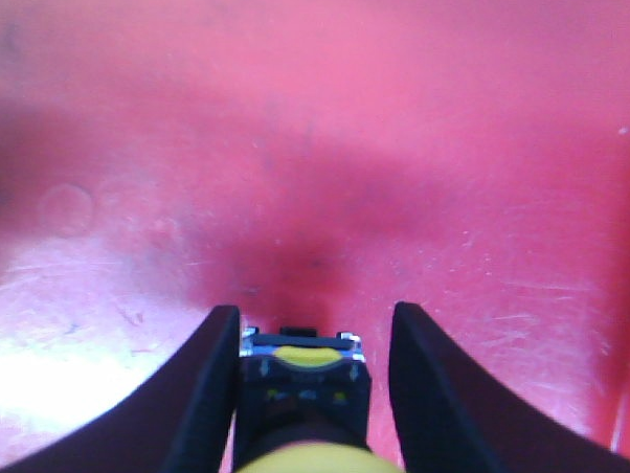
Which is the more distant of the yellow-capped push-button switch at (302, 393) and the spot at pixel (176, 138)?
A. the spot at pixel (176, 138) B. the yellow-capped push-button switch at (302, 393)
A. the spot at pixel (176, 138)
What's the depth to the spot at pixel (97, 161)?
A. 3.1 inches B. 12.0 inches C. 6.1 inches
C. 6.1 inches
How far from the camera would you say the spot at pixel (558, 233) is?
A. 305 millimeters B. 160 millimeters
B. 160 millimeters
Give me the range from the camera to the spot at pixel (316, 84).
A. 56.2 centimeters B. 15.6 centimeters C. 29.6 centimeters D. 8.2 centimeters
B. 15.6 centimeters
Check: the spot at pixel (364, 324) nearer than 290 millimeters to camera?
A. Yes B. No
A. Yes
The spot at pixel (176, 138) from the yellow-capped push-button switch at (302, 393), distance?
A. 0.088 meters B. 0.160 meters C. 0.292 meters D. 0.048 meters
A. 0.088 meters
